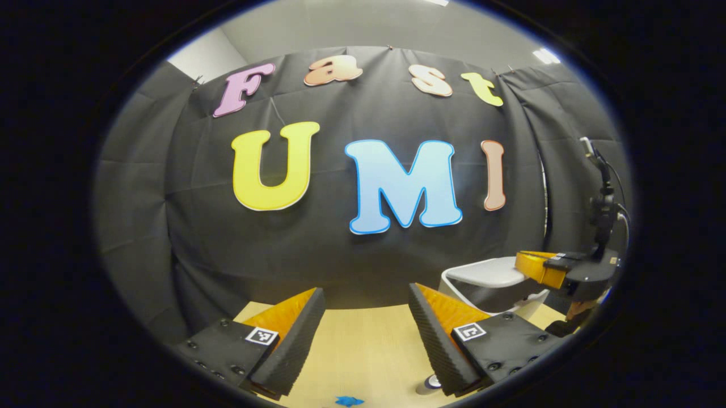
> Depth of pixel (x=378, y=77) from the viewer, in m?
0.57 m.
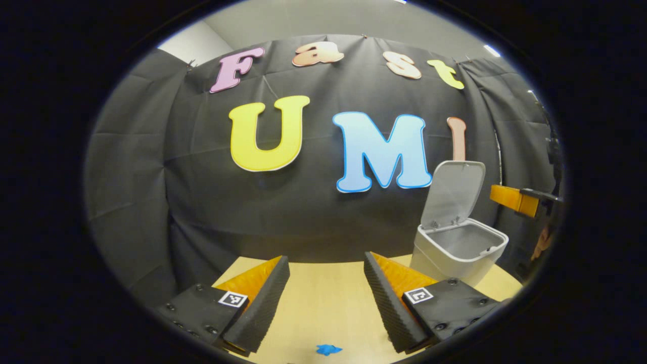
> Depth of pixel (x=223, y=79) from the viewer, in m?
0.59 m.
